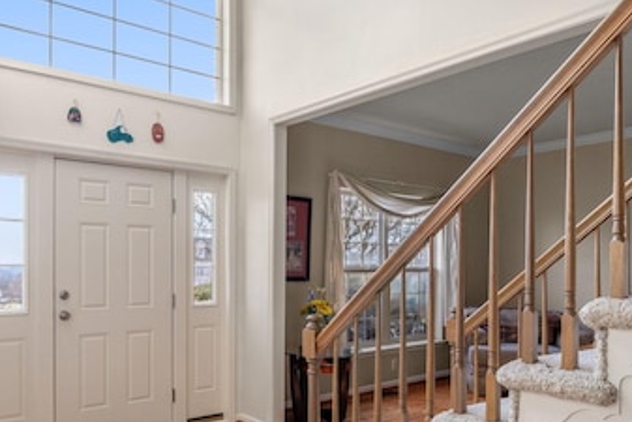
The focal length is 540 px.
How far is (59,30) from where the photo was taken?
348cm

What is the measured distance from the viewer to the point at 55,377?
10.6ft

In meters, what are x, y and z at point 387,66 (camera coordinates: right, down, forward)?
(0.36, -0.77, 3.16)

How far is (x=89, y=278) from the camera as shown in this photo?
11.3ft

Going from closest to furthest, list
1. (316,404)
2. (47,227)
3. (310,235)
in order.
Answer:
(316,404), (47,227), (310,235)

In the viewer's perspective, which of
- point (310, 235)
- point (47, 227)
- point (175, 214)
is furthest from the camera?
point (310, 235)

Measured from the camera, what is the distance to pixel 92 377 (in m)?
3.41

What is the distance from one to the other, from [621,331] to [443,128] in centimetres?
444

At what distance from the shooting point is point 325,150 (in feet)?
16.4

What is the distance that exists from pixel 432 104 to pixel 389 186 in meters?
0.93

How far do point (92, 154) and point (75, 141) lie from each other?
0.43 feet

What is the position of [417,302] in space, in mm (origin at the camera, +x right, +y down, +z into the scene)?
(1023, 988, 5863)

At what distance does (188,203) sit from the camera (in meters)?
3.96

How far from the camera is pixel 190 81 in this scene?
4.08 meters

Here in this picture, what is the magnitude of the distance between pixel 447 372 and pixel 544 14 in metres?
4.10

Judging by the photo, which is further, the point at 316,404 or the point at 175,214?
the point at 175,214

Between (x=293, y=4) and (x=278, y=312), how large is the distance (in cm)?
213

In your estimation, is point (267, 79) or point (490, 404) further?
point (267, 79)

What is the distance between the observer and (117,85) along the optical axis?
141 inches

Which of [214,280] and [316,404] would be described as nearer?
[316,404]

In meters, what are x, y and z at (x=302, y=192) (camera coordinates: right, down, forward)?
(-0.14, -0.15, 4.82)

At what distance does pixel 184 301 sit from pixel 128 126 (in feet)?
4.27

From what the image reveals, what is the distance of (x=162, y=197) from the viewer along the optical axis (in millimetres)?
3830
